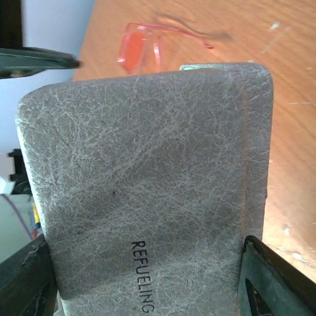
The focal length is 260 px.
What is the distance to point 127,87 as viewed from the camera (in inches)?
2.70

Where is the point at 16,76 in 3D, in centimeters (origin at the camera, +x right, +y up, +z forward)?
(-10.4, 6.0, 18.1)

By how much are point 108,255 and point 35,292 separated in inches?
0.92

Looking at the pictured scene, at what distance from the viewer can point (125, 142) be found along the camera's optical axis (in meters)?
0.072

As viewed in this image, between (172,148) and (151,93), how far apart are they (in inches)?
0.65

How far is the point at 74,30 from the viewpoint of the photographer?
2.066 ft

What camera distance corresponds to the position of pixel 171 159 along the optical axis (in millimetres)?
75

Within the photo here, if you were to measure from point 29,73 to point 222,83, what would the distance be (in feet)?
0.503

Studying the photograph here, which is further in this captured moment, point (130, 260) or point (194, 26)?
point (194, 26)

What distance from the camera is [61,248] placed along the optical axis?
0.262 ft

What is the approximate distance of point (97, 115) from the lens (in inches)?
2.72

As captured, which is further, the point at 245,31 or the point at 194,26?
the point at 194,26

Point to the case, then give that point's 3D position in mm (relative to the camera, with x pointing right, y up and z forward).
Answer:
[143, 178], at (-4, -6, 76)

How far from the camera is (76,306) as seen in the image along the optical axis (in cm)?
8.7

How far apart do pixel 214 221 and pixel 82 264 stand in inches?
1.76

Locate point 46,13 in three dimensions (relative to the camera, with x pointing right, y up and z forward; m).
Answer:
(-0.258, 0.334, 0.574)

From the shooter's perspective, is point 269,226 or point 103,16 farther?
point 103,16

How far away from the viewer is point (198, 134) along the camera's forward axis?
0.074 meters
